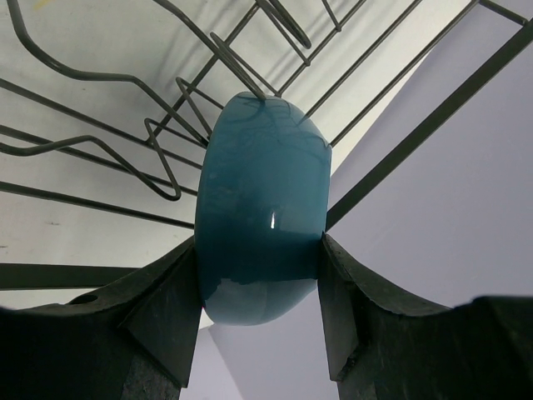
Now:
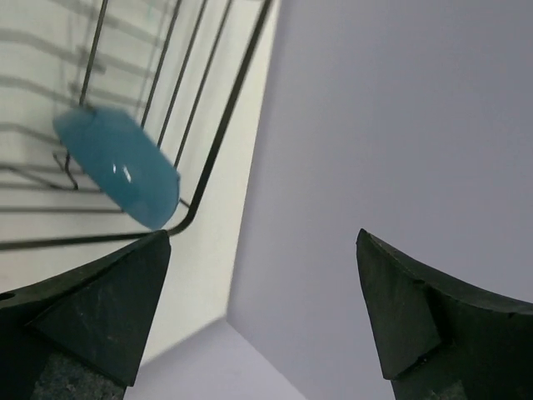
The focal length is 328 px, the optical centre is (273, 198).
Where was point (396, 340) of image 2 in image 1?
on the gripper
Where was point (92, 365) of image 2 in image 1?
on the gripper
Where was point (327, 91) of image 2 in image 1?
[461, 151]
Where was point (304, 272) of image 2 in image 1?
hidden
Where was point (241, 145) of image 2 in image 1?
hidden
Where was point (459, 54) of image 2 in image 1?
out of view
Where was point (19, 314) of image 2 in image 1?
on the gripper
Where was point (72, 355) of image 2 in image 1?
on the gripper
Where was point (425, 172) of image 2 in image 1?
out of view
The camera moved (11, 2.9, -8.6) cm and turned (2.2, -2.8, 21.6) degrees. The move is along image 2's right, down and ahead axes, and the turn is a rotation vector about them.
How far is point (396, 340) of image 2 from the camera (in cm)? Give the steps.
In image 1: it moves with the camera, so can't triangulate
Depth by eye ≈ 10.1 cm
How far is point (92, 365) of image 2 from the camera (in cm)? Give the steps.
In image 1: it moves with the camera, so can't triangulate
Depth by eye ≈ 8.8 cm
